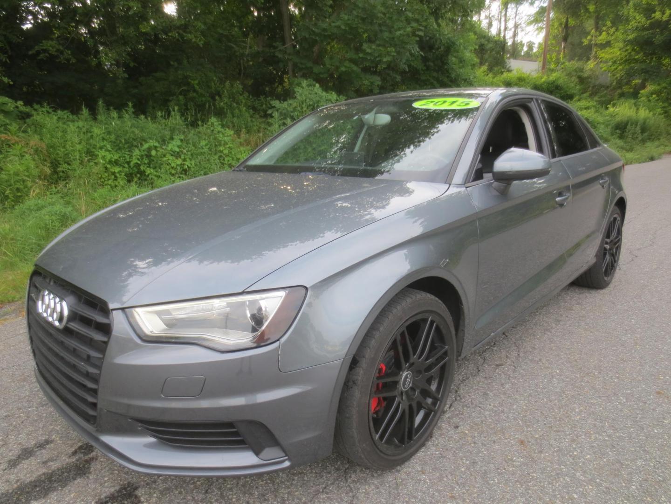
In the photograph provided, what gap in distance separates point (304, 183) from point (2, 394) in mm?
1947

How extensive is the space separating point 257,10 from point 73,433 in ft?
44.4

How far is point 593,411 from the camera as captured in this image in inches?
98.3

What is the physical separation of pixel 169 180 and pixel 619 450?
6.41m

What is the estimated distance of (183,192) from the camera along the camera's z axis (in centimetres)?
266

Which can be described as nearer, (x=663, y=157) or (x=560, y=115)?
(x=560, y=115)

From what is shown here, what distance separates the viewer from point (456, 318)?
2398 millimetres

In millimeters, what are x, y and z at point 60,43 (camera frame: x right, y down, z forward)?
(-5415, -4111, 9914)

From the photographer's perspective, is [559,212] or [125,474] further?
[559,212]

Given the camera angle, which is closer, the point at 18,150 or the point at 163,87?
the point at 18,150

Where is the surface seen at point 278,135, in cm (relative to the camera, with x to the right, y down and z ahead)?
(-40, -82, 353)

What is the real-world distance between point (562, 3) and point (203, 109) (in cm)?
4161

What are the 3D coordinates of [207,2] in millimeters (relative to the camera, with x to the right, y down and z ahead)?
(-3042, -5924, 11961)

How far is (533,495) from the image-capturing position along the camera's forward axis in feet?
6.35

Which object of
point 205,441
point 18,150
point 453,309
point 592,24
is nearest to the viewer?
point 205,441

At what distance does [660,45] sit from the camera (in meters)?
21.9

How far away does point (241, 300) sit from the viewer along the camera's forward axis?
1613 millimetres

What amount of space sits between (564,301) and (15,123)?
764 cm

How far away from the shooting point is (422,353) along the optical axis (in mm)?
2146

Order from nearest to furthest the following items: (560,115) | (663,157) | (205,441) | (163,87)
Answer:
(205,441)
(560,115)
(163,87)
(663,157)

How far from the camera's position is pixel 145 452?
1653mm

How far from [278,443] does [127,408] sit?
1.64ft

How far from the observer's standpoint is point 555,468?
2084mm
